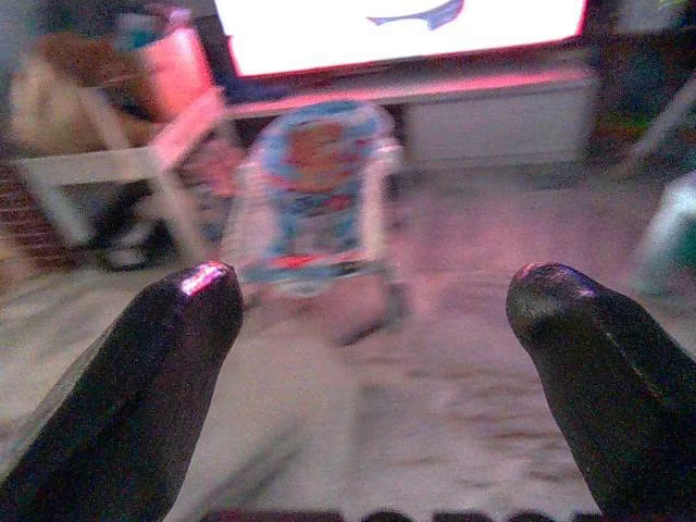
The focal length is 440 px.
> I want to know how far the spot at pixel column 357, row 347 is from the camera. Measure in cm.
102 cm.
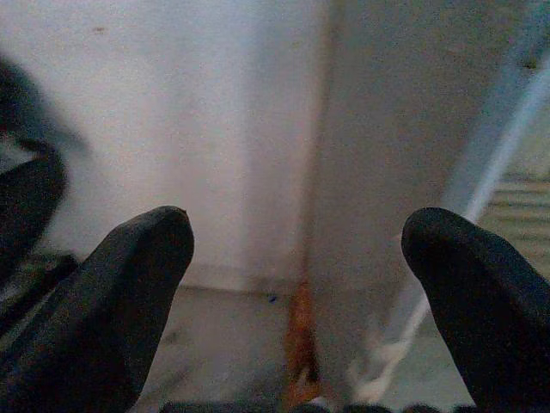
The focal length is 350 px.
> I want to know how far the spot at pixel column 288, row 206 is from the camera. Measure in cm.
78 cm.
